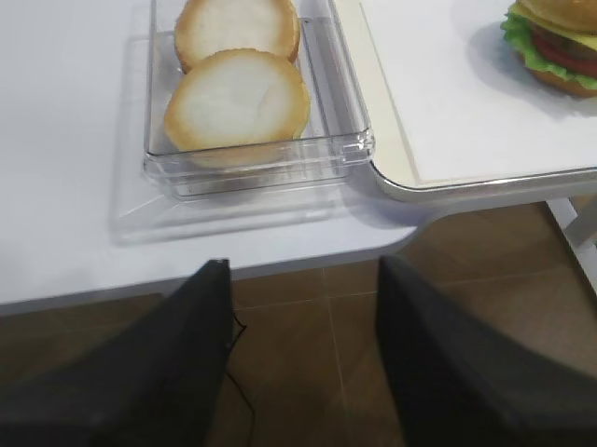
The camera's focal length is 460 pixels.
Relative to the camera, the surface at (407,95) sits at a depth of 14 inches.
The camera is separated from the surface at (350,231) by 11 inches.
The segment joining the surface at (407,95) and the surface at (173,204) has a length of 8 inches.
